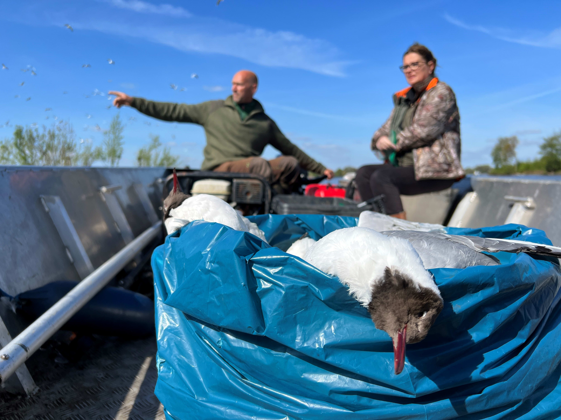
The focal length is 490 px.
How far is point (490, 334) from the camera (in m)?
1.214
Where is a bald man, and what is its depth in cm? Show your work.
Location: (235, 134)
Edge pixels: (110, 92), (331, 176)
Size in the image = √((331 − 110)² + (176 − 92)²) = 236 px
Actual size ≈ 144.4 cm
Depth = focal length × actual size / size in the image = 490 × 144.4 / 236 = 299.8 cm
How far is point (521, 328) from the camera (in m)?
1.269
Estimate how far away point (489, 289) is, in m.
1.183
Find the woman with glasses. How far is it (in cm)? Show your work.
Location: (415, 138)
Edge pixels: (393, 215), (435, 59)
Size in the image = √((435 − 393)² + (215 − 59)²) = 162 px
Actual size ≈ 73.6 cm
Depth = focal length × actual size / size in the image = 490 × 73.6 / 162 = 222.6 cm
